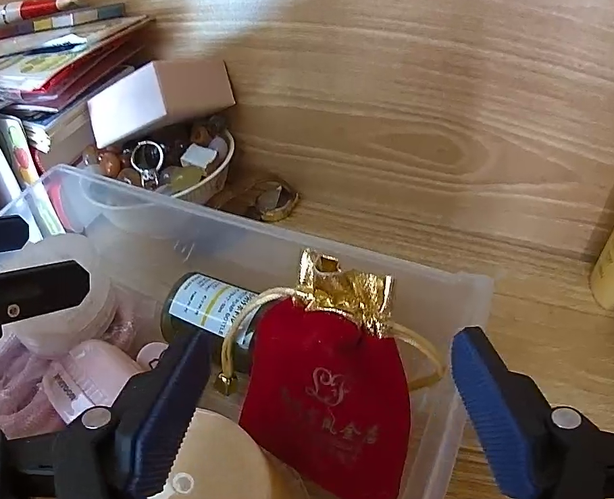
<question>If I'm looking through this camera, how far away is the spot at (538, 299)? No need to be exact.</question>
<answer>Estimated at 24 cm.</answer>
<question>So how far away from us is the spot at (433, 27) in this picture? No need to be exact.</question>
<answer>About 20 cm from the camera.</answer>
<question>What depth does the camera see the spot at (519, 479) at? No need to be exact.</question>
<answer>The spot at (519, 479) sits about 6 cm away.</answer>
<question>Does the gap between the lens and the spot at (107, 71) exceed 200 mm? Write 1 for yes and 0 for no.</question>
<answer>1</answer>
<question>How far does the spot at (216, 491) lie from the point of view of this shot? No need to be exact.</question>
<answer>About 11 cm from the camera.</answer>
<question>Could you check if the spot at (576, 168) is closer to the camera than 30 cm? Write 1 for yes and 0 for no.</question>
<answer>1</answer>
